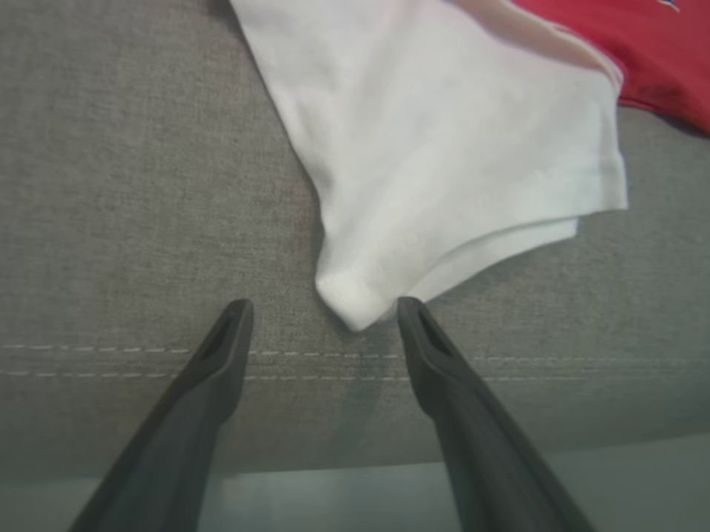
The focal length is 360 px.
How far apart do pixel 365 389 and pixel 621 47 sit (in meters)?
0.174

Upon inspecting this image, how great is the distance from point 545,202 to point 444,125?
4.1 centimetres

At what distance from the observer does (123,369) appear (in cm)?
8.9

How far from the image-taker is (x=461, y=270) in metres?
0.113

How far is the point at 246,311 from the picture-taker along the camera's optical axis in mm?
91

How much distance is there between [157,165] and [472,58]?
11.1 cm

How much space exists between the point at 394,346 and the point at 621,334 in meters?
0.096

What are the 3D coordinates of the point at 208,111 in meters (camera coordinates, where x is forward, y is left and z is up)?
(0.105, 0.043, 0.045)

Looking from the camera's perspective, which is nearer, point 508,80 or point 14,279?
point 14,279

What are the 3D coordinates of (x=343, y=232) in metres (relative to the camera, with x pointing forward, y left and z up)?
(0.109, 0.004, 0.010)

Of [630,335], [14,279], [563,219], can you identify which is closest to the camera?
[14,279]

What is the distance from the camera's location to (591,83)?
0.434ft

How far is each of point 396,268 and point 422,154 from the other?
39mm

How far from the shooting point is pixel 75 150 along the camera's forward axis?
3.53 inches

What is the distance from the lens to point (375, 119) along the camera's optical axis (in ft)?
0.379

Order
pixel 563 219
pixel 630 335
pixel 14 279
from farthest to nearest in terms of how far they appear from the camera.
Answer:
pixel 630 335
pixel 563 219
pixel 14 279

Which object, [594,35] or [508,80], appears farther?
[594,35]

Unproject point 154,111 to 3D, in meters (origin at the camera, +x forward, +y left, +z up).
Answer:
(0.099, 0.056, 0.043)

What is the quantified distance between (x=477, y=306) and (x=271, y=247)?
0.070 m

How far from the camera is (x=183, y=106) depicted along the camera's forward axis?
10.3 centimetres

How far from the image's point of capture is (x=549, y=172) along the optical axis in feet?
0.388

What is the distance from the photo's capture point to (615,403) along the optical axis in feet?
0.485
